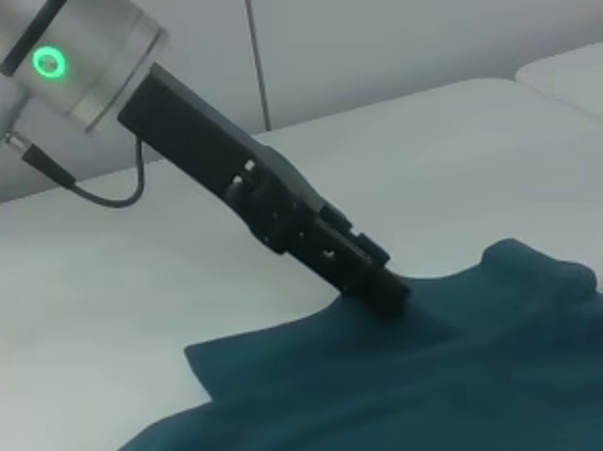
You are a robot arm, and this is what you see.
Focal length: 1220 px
How far does the camera sit from the point at (197, 363)? I need it in inches. Digits only.
Answer: 22.8
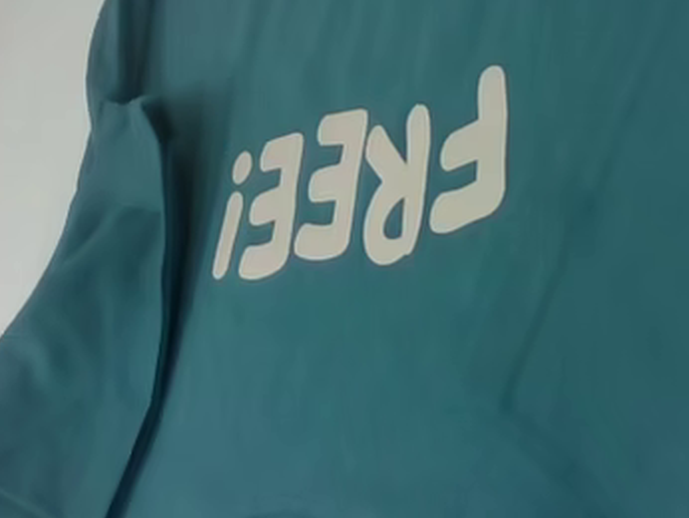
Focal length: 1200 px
How far does the camera sit from the shirt at (610, 60)? I need it in inches. Digits only.
Answer: 12.6
